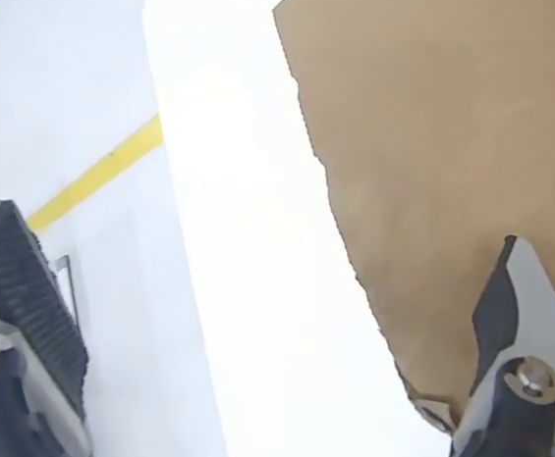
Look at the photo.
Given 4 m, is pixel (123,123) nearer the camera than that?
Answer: yes
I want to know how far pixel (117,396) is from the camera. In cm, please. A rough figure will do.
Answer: Around 165 cm.
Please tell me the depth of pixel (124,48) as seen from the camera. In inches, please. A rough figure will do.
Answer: Depth: 63 in.
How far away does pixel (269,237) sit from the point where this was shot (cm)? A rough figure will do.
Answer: That's 42 cm.
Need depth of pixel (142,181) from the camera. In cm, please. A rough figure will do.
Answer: That's 153 cm.
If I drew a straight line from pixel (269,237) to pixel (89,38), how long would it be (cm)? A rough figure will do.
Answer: Around 167 cm, point to point.
